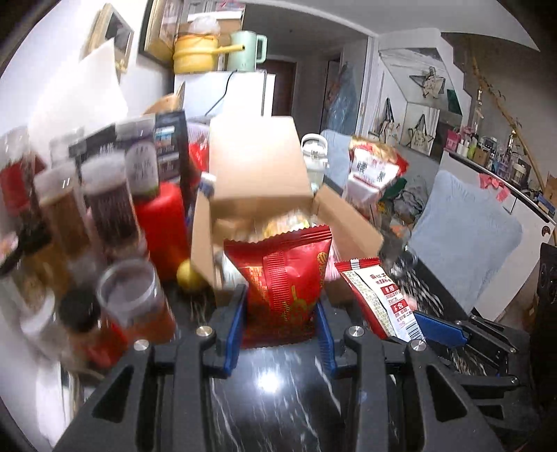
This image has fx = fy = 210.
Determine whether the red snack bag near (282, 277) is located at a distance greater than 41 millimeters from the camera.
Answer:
yes
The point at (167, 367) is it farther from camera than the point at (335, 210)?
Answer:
no
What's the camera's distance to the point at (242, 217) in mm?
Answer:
about 460 millimeters
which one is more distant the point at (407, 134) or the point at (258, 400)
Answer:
the point at (407, 134)
